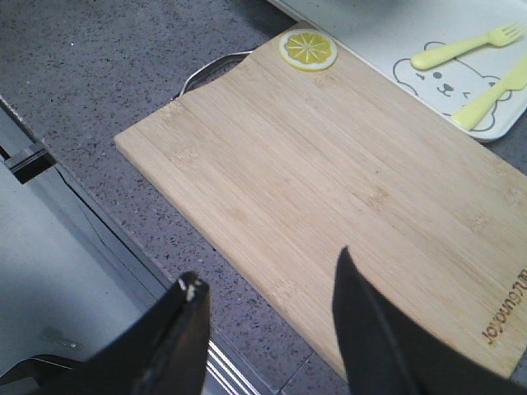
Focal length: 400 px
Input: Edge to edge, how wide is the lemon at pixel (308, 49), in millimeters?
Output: 59 mm.
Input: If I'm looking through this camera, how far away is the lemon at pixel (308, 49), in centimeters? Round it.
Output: 41 cm.
